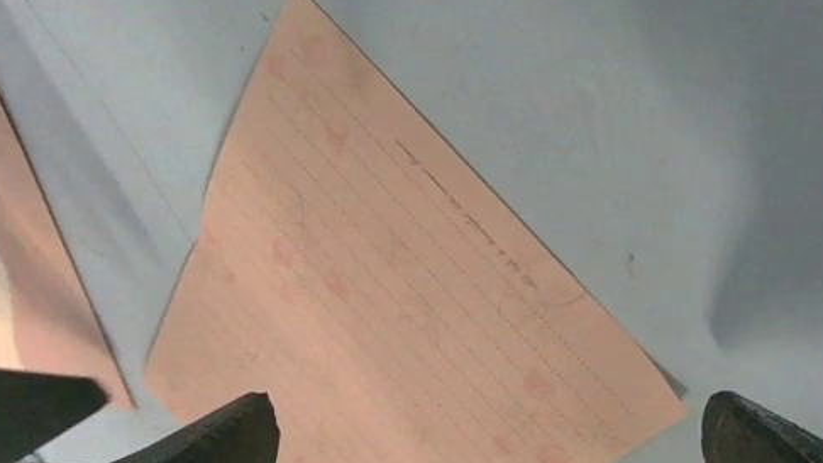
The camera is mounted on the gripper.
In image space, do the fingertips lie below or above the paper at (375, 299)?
In the photo, the fingertips are below the paper at (375, 299).

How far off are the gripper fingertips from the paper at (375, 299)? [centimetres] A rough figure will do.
My estimate: 7 centimetres.

